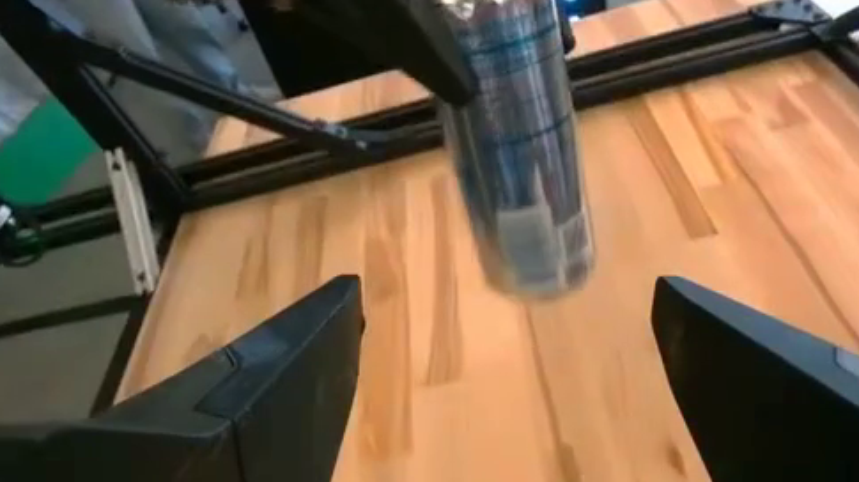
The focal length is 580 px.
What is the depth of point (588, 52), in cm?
69.5
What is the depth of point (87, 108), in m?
0.565
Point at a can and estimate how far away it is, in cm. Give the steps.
Position in the image: (509, 132)
Edge pixels: (445, 137), (574, 117)
Span in the image = √((574 − 445)² + (137 − 117)²) = 131 px
Actual span ≈ 4.8 cm
Depth = focal length × actual span ÷ span in the image = 580 × 4.8 ÷ 131 = 21.3 cm
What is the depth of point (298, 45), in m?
1.623
